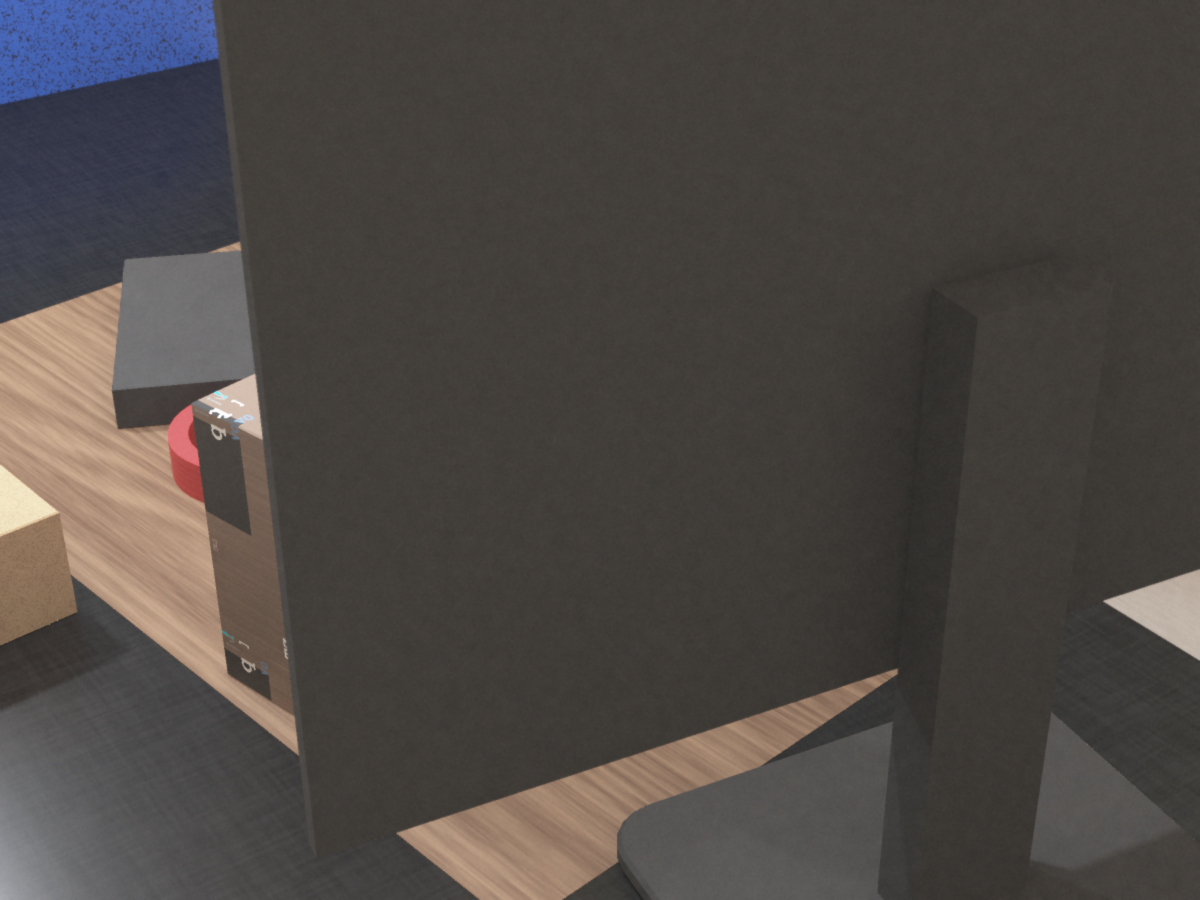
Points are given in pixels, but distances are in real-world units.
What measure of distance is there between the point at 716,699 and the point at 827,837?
150 mm

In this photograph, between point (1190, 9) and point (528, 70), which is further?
point (1190, 9)

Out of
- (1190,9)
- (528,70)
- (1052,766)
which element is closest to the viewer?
(528,70)

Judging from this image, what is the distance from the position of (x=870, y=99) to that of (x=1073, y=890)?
0.356 metres

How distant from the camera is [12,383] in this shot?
1.155 metres

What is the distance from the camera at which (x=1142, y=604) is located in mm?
2112

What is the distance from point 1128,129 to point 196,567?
21.70 inches

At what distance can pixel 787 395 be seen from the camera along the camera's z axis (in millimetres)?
613

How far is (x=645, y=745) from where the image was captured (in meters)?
0.658

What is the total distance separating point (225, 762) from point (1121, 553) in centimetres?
40.3

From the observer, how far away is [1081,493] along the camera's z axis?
660 mm

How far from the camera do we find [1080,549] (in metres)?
0.716

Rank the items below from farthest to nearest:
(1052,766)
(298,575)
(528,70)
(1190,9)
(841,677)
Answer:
(1052,766), (841,677), (1190,9), (298,575), (528,70)

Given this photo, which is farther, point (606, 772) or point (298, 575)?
point (606, 772)

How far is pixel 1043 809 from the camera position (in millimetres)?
797

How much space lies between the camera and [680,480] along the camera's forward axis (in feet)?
1.997

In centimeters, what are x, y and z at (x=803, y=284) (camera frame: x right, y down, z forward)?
(6.5, -5.3, 59.4)

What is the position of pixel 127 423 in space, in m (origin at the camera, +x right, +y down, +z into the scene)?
(-0.280, -0.016, 1.103)

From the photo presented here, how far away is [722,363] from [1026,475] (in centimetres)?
12.4

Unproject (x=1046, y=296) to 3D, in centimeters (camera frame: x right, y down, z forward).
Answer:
(14.6, -5.0, 61.1)

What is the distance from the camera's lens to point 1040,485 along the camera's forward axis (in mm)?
648

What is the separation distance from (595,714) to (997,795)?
0.587 feet
